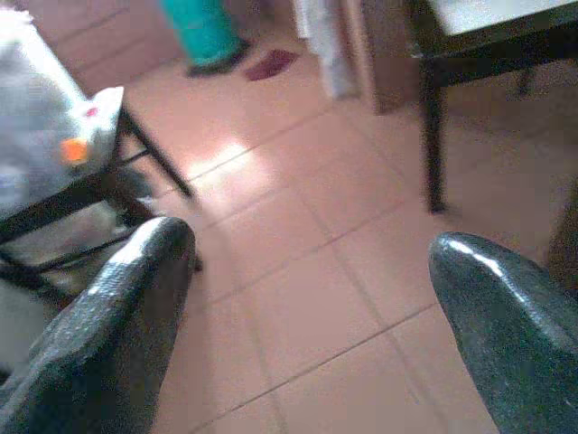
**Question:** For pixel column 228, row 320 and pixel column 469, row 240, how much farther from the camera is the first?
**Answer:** 87.6 centimeters

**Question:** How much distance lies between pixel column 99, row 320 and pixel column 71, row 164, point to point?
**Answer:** 93.5 centimeters

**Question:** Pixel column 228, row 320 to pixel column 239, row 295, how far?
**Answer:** 7.3 centimeters

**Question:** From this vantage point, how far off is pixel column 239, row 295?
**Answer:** 100.2 centimeters

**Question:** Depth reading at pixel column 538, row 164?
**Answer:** 93.6 centimeters

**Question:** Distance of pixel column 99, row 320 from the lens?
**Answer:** 6.0 centimeters

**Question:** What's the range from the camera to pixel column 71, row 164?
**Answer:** 84.8 centimeters

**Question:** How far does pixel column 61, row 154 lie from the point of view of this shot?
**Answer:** 85.4 centimeters

